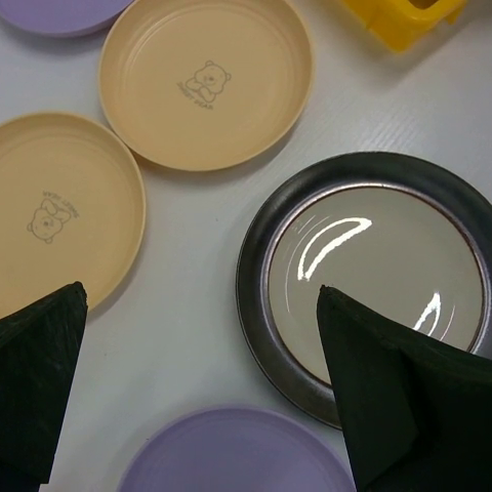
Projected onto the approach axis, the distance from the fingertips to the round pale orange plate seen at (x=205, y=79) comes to 11.4 inches.
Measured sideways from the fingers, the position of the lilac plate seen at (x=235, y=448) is 0.7 inches right.
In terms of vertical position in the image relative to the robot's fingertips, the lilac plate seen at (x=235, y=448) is further down.
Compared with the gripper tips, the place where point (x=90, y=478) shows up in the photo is lower.
